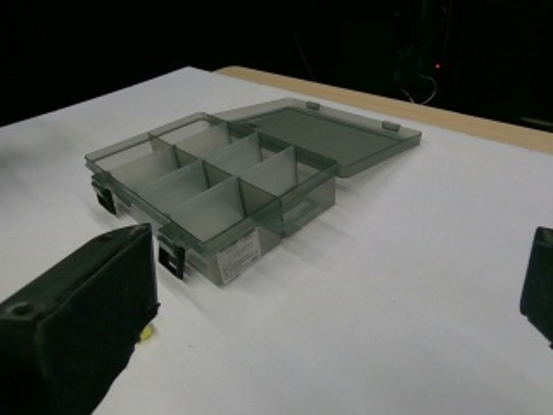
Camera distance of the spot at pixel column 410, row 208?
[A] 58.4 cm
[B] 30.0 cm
[B] 30.0 cm
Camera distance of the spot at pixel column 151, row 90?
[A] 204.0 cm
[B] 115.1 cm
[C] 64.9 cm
[C] 64.9 cm
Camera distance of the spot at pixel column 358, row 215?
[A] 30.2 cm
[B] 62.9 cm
[A] 30.2 cm
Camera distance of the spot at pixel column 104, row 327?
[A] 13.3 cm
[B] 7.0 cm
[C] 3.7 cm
[B] 7.0 cm
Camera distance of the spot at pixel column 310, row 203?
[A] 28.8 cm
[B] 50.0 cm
[A] 28.8 cm
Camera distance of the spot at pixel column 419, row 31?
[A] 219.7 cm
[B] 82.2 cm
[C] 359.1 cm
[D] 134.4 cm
[D] 134.4 cm
